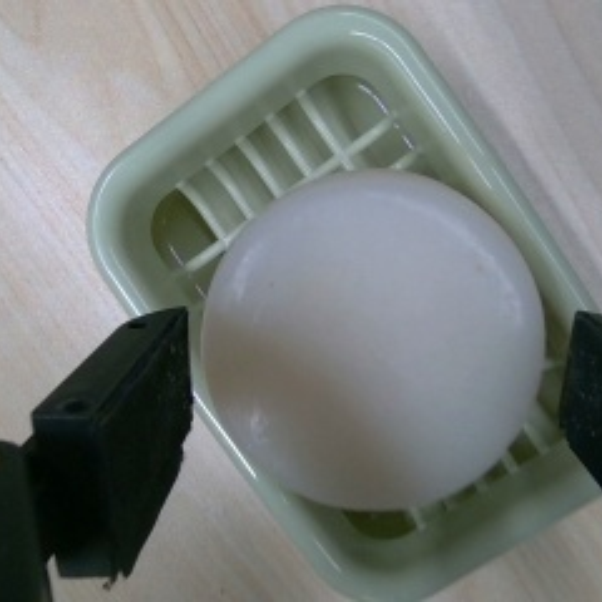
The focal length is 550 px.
The white ball width? (in centimeters) Round it. Return JSON. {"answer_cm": 6}
nearer the camera? the white ball or the pale green slotted tray
Return JSON. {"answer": "white ball"}
